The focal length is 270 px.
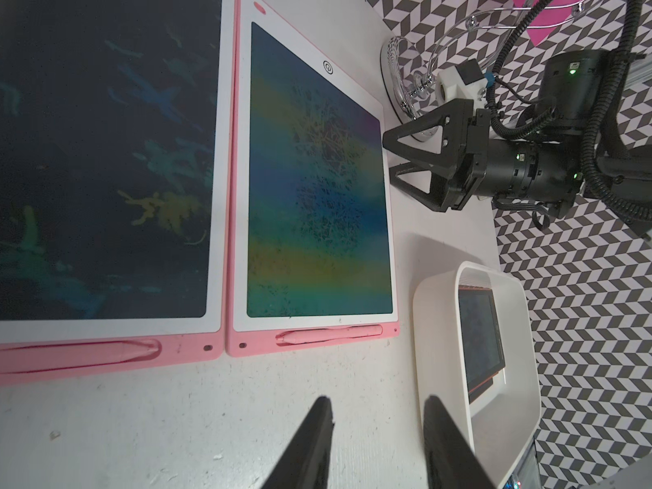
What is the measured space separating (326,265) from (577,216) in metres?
0.711

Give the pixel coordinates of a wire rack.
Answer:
[391, 63]

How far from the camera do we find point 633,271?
20.25 inches

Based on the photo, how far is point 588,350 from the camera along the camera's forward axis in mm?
557

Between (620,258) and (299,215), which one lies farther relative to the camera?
(620,258)

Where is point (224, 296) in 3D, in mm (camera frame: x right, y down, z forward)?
(-67, 34, 194)

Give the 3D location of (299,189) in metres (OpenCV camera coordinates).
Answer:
(-0.021, -0.046, 0.254)

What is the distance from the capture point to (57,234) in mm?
148

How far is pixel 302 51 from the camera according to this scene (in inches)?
11.56

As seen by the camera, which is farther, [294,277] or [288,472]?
[294,277]

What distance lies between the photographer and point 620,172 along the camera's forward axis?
20.8 cm

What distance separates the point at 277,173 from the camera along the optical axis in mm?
241

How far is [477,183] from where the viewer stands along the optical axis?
0.270 meters

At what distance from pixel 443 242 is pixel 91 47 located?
0.448m

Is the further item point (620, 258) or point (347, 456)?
point (620, 258)

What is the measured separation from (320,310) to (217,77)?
18.8cm

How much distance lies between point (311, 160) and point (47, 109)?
6.68 inches

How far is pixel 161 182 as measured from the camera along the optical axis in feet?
0.595
